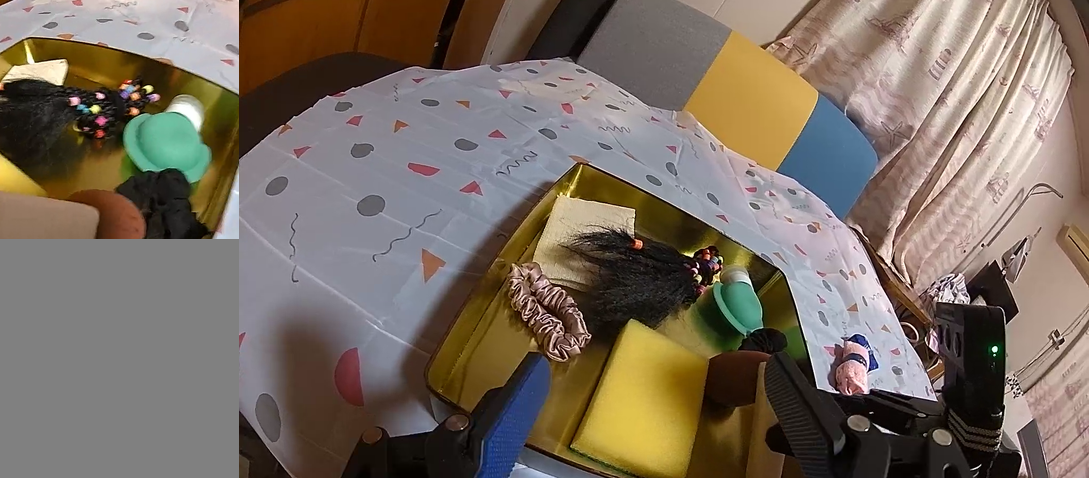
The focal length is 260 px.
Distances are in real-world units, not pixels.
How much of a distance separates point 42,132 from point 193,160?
0.392 ft

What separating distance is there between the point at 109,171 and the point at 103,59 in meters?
0.132

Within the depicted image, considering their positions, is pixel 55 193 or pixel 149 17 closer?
pixel 55 193

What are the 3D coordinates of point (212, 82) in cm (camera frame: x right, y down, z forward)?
(8.8, -3.9, 23.5)

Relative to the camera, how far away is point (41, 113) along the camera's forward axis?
202 millimetres

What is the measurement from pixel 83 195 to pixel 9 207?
0.056m

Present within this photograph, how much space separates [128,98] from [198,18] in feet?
1.215

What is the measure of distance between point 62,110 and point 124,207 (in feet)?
0.328

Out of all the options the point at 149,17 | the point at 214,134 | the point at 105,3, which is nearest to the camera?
the point at 214,134

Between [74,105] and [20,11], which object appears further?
[20,11]

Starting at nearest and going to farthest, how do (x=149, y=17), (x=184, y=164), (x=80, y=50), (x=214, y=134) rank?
1. (x=184, y=164)
2. (x=214, y=134)
3. (x=80, y=50)
4. (x=149, y=17)

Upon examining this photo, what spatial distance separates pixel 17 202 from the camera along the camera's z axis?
0.103 meters

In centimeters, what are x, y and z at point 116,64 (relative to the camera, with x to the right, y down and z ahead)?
(-0.1, -6.1, 28.5)

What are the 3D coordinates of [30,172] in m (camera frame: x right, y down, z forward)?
(-0.078, 0.046, 0.216)

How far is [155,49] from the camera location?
381 mm

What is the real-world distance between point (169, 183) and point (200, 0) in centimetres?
52.9

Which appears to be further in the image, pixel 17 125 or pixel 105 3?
pixel 105 3

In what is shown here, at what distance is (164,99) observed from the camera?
27.6cm

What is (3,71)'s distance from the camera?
30.3 centimetres

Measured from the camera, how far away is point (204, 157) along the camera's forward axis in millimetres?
205

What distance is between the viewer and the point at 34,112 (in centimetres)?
20.2

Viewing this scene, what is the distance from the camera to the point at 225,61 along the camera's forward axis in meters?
0.376

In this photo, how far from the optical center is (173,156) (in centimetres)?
19.3
